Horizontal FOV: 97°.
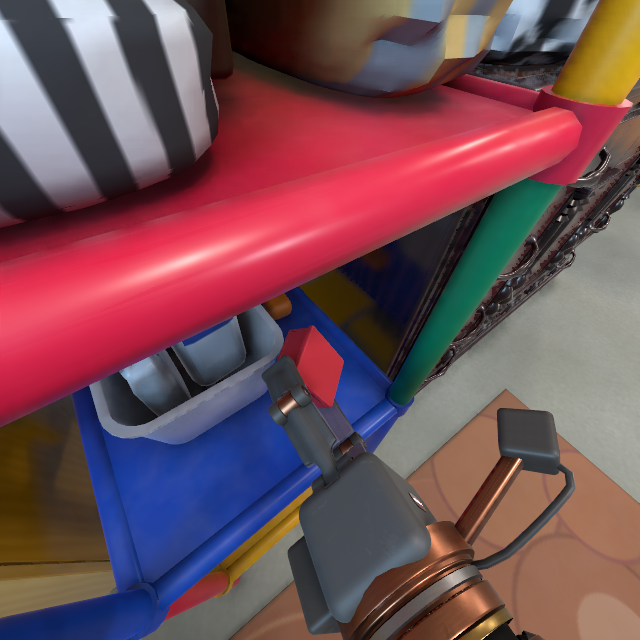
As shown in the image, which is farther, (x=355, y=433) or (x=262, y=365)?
(x=262, y=365)

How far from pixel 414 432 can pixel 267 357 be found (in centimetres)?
65.0

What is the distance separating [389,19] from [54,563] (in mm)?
612

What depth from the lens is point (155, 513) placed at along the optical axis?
0.284m

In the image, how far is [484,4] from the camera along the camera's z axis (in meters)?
0.100

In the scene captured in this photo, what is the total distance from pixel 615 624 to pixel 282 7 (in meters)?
1.051

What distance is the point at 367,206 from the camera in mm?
70

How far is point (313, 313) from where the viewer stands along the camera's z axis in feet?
1.513

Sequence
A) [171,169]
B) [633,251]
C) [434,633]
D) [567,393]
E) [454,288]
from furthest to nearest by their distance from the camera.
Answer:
[633,251]
[567,393]
[454,288]
[434,633]
[171,169]

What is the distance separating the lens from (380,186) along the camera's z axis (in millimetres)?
72

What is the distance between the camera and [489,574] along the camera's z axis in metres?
0.600

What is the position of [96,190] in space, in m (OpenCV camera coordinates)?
(-0.043, -0.025, 0.055)

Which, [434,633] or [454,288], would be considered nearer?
[434,633]

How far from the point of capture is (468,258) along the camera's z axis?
0.197 metres

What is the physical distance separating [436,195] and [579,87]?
0.346ft

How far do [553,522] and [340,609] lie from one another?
85.4cm

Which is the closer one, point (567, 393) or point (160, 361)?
point (160, 361)

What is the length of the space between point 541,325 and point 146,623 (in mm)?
1307

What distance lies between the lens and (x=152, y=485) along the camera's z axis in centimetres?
29.9

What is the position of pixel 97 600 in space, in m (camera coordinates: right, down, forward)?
(-0.147, 0.185, 0.187)

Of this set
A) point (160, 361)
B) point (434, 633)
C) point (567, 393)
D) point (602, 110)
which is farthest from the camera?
point (567, 393)

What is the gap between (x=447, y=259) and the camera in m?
0.308

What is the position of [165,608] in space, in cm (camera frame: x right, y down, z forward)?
(-13.5, 25.1, 24.6)
